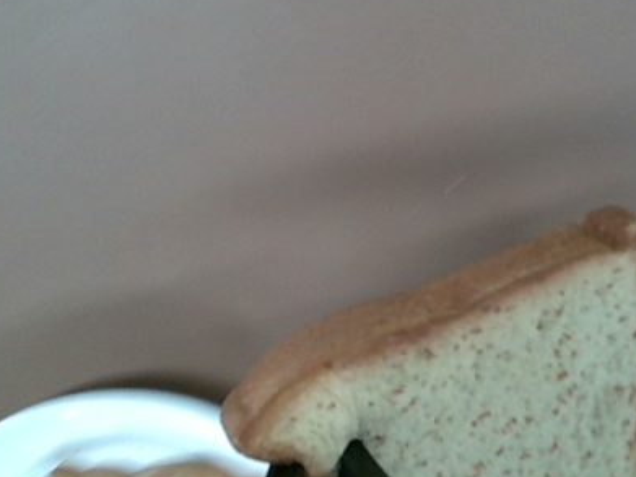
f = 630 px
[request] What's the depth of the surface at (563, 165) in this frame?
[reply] Around 32.8 centimetres.
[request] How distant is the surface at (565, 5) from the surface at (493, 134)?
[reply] Around 7.2 centimetres.
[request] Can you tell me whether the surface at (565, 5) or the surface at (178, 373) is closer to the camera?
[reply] The surface at (565, 5).
